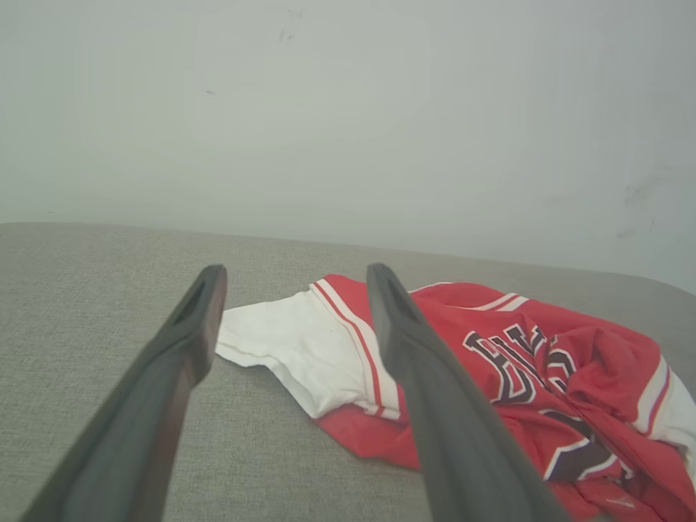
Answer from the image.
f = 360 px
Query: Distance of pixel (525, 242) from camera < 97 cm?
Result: Yes.
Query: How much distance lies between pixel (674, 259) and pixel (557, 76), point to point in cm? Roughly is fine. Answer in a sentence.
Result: The estimated distance from pixel (557, 76) to pixel (674, 259) is 55 cm.
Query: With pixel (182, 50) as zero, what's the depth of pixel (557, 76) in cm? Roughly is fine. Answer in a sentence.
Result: Measured from the camera, pixel (557, 76) sits behind pixel (182, 50) by 12 cm.
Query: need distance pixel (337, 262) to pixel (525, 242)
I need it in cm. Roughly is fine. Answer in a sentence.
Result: The vector from pixel (337, 262) to pixel (525, 242) has a length of 49 cm.
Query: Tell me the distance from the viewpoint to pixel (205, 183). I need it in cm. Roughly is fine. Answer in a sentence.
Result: The estimated depth of pixel (205, 183) from the camera is 57 cm.
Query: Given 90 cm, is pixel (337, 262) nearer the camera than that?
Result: Yes.
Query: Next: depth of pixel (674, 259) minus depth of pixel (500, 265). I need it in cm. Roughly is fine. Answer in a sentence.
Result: Relative to pixel (500, 265), pixel (674, 259) is further back by 32 cm.
